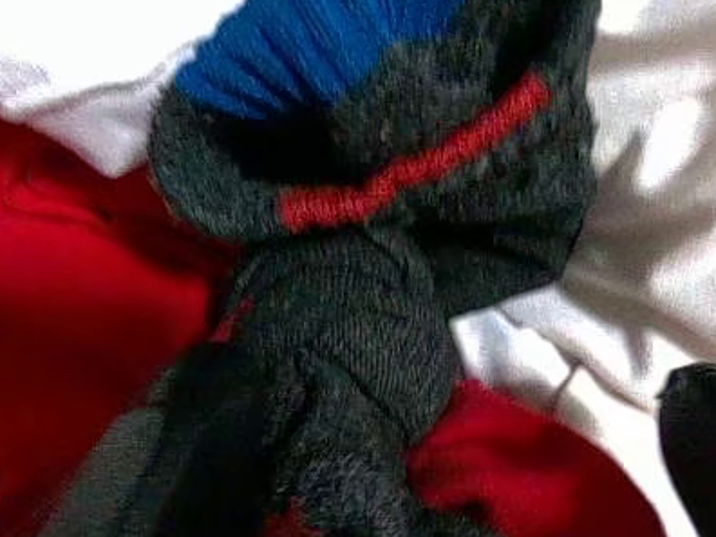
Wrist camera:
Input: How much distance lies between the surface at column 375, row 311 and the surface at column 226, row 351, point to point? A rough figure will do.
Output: around 2 cm
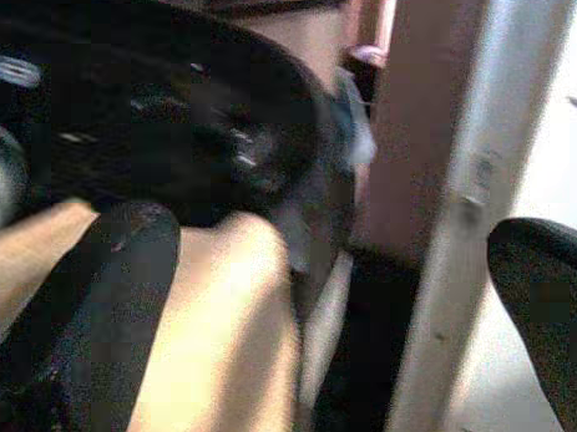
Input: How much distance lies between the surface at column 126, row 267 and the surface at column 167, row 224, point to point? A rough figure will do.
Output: around 2 cm
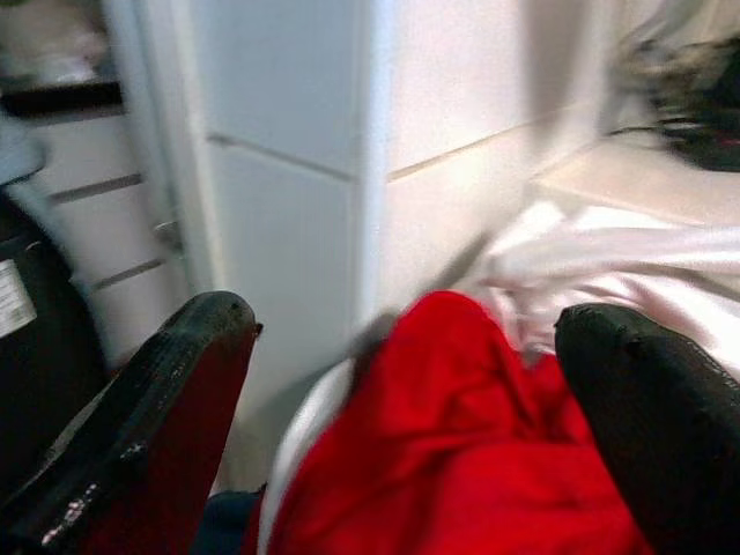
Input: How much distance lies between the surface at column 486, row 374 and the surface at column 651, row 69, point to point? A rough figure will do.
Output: around 49 cm
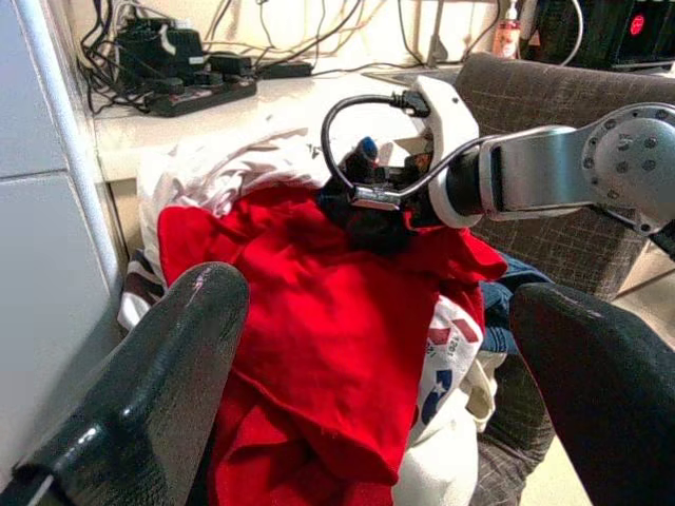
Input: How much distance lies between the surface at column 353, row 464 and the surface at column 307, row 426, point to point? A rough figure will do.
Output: around 4 cm
